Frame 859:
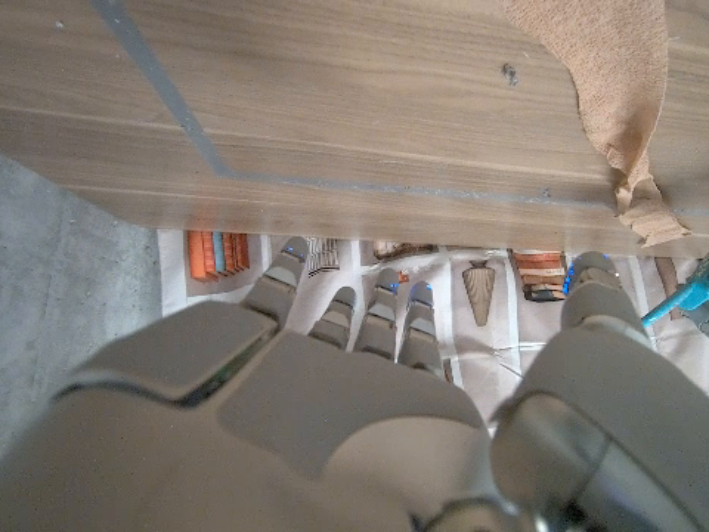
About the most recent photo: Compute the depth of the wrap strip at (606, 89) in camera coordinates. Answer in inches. Depth: 9.4 in.
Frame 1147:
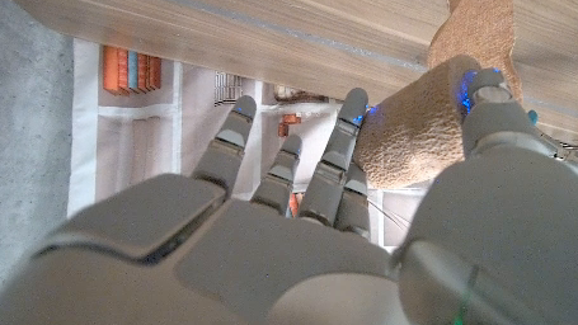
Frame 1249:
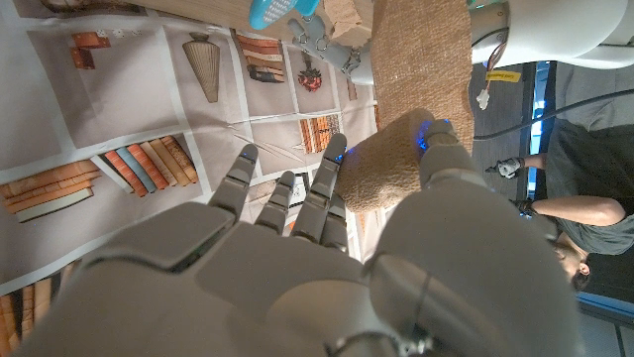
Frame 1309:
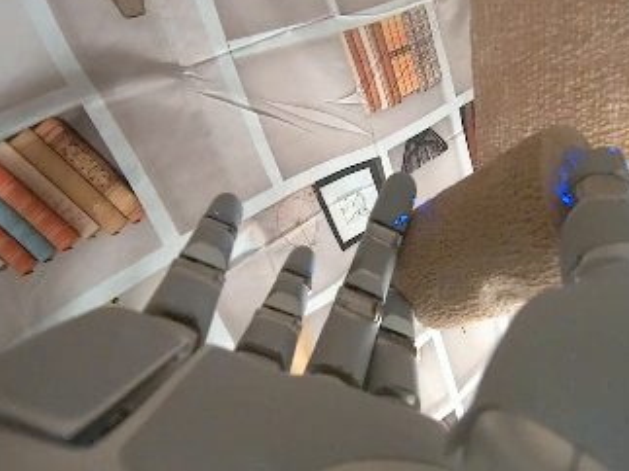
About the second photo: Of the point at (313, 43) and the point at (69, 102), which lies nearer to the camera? That would be the point at (313, 43).
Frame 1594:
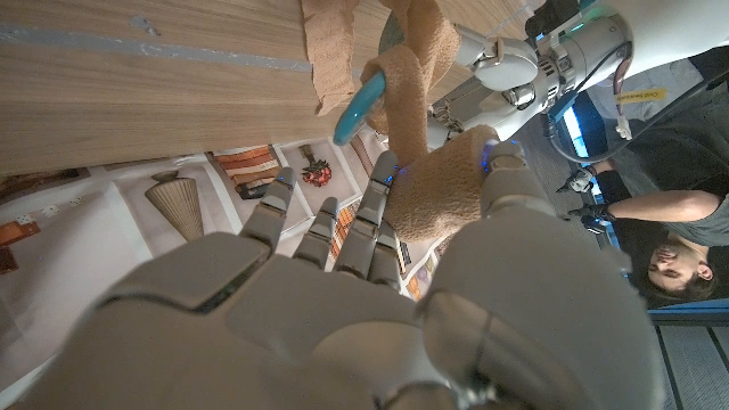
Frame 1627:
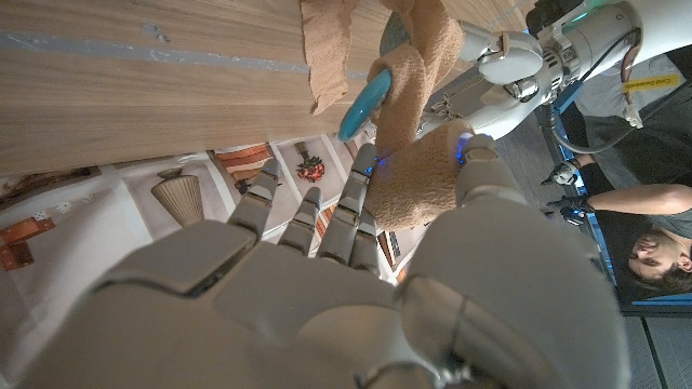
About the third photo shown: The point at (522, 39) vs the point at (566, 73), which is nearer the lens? Pretty sure it's the point at (522, 39).
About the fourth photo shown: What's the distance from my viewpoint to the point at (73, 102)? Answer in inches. Approximately 17.2 in.
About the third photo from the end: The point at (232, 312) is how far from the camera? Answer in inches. Somewhere near 19.6 in.
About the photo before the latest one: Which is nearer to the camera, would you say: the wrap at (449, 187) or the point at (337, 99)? the wrap at (449, 187)
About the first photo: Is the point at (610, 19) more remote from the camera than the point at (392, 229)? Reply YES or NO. NO
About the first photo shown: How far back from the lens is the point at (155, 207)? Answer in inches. About 21.9 in from the camera.
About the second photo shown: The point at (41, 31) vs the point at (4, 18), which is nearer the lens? That would be the point at (4, 18).
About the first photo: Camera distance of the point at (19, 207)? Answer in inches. Maybe 17.6 in.
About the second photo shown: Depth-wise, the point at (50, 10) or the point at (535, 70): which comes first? The point at (535, 70) is closer.
